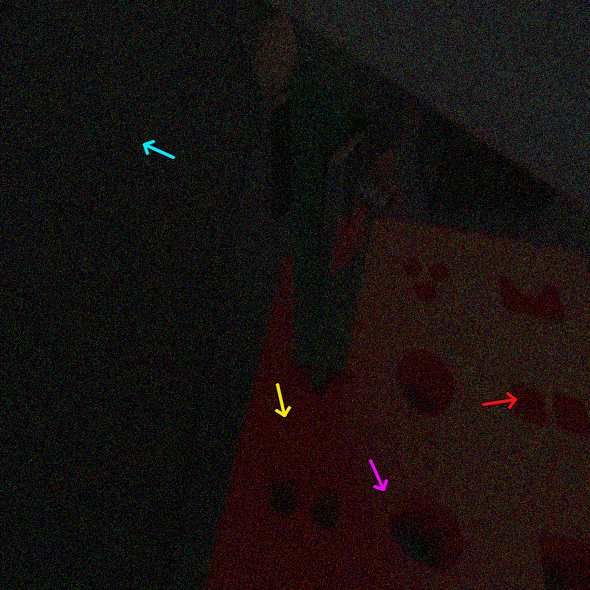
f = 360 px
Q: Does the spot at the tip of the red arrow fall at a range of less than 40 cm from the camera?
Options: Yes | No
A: Yes
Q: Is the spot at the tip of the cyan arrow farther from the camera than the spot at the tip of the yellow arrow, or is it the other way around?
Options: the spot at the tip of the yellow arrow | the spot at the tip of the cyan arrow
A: the spot at the tip of the cyan arrow
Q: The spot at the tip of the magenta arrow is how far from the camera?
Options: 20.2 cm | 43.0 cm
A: 20.2 cm
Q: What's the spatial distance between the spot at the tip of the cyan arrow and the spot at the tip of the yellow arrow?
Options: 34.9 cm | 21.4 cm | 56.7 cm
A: 21.4 cm
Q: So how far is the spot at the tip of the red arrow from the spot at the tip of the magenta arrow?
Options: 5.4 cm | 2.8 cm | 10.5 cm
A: 10.5 cm
